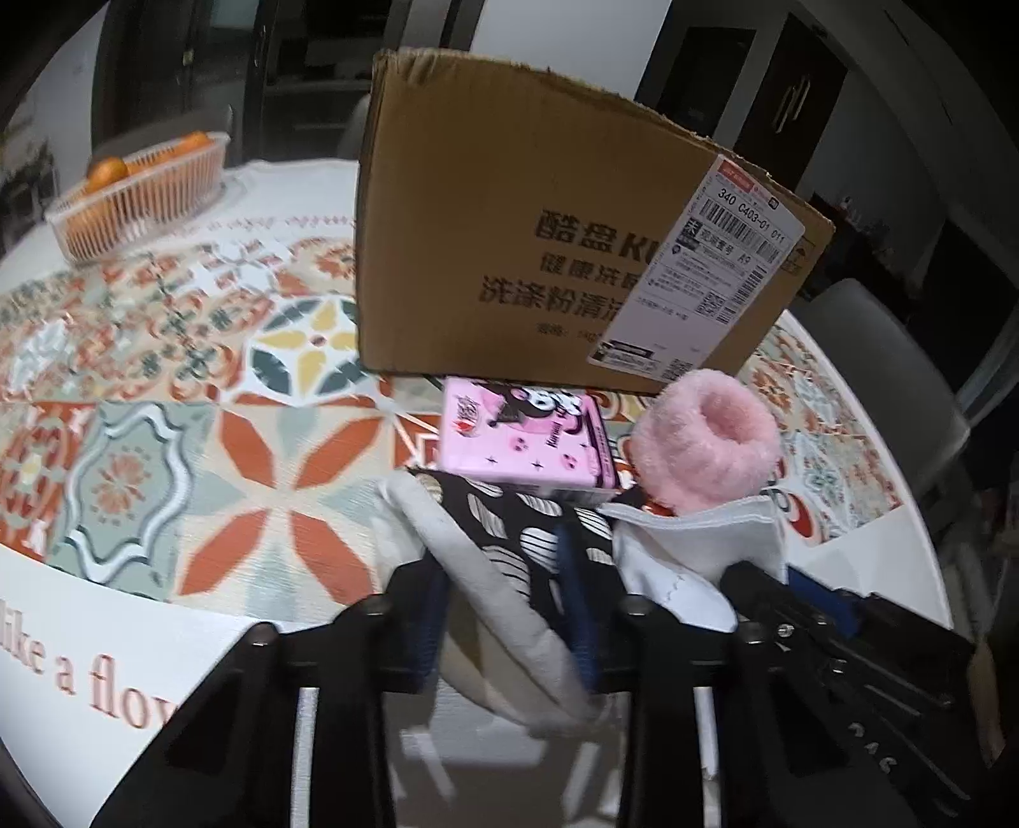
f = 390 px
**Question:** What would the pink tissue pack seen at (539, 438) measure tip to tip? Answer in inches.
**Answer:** 2.7 inches

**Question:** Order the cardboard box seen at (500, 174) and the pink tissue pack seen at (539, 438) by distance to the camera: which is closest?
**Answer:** the cardboard box

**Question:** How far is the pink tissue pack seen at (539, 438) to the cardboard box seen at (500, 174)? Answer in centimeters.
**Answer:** 10.1 centimeters

